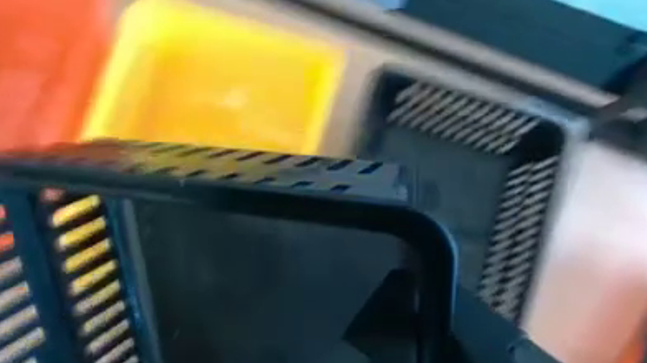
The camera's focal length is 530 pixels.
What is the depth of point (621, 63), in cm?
76.1
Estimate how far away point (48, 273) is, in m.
0.141
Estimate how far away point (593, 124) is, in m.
0.367
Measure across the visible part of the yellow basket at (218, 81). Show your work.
True size ≈ 12.2 cm
Opposite edges: (109, 61), (323, 126)
Size in the image = sqrt((323 - 109)^2 + (126 - 61)^2) = 224 px
